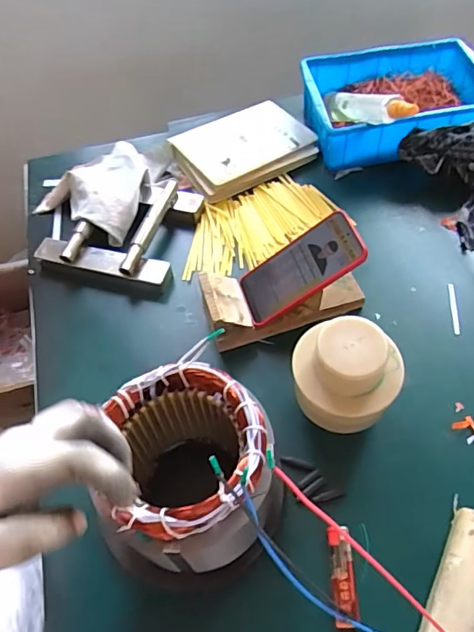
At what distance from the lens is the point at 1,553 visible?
0.25 m

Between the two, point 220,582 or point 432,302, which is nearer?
point 220,582

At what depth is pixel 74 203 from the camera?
2.438ft

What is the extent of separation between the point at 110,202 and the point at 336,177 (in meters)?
0.36

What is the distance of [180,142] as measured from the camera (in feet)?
2.66

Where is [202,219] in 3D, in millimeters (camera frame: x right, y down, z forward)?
(-52, -145, 756)

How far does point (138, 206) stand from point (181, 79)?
906mm

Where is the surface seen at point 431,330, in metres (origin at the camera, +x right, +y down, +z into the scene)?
(0.247, 0.018, 0.638)

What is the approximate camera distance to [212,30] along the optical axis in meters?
1.35

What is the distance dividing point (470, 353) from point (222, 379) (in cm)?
35.2

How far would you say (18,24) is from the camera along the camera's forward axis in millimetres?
1233

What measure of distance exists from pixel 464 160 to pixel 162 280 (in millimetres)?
475

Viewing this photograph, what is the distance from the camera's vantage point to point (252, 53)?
1.42 meters

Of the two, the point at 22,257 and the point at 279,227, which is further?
the point at 22,257

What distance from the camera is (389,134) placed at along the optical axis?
765 millimetres

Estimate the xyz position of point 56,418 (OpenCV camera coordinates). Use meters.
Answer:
(-0.105, 0.060, 0.294)

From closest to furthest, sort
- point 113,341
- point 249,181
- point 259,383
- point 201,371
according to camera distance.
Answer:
point 201,371, point 259,383, point 113,341, point 249,181

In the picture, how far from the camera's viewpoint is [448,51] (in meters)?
0.87

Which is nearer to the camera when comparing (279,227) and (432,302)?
(432,302)

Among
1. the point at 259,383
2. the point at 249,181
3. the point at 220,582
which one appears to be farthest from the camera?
the point at 249,181

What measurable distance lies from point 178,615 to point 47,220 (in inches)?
23.04

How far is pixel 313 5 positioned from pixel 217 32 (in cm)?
27.5

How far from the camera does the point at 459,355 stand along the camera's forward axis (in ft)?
2.02
